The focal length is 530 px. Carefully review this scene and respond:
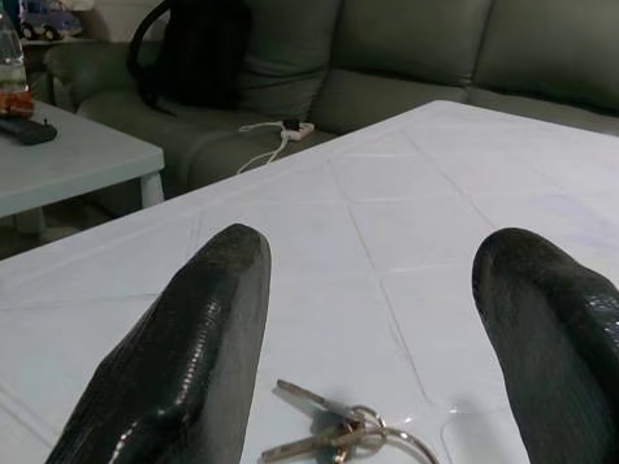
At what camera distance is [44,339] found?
0.25 metres

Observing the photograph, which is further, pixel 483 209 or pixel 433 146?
pixel 433 146

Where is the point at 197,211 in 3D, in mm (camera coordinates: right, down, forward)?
(-81, -15, 385)

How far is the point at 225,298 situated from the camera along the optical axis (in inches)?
2.84

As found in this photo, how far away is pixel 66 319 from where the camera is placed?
264 mm

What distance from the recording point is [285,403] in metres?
0.22

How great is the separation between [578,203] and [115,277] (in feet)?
1.27

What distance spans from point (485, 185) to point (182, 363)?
46.4 centimetres

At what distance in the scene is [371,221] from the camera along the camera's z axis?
39.4 cm

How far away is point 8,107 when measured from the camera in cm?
137.7

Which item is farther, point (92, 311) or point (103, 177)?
point (103, 177)

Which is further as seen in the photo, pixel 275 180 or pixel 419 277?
pixel 275 180

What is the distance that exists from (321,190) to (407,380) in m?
0.23

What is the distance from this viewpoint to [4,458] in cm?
19.3

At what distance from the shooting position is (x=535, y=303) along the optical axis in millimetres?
76

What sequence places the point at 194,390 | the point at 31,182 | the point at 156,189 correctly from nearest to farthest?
1. the point at 194,390
2. the point at 31,182
3. the point at 156,189

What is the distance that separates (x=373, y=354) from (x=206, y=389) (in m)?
0.20

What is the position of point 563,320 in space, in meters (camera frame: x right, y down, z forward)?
(0.033, 0.012, 0.068)

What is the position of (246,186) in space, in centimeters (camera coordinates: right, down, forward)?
(-5.2, -3.7, 43.7)

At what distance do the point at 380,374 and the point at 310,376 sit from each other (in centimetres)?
3.3

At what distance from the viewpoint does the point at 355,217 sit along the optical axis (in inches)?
15.72

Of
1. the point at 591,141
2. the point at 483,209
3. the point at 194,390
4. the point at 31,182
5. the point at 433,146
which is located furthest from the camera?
the point at 31,182

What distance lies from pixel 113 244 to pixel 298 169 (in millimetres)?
199
